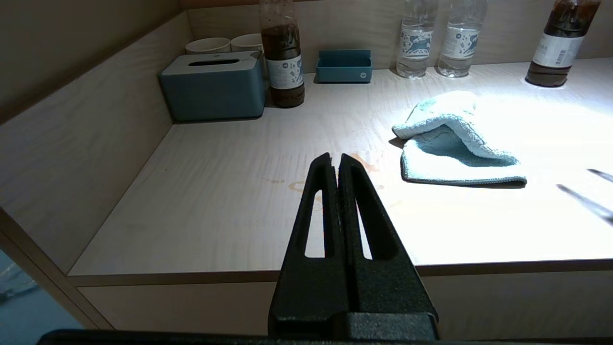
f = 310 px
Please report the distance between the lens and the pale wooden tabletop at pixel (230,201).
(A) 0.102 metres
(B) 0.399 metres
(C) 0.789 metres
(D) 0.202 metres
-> B
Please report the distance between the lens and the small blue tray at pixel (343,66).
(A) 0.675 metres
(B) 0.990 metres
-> A
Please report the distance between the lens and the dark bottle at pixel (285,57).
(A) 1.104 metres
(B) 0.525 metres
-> B
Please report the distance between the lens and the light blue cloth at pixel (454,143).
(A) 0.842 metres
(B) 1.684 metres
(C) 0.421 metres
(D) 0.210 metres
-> C
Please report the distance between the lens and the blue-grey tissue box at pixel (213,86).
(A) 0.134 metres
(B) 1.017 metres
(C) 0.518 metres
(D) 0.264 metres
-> C
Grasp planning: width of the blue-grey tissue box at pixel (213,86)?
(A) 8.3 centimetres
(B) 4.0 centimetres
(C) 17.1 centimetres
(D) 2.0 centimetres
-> C
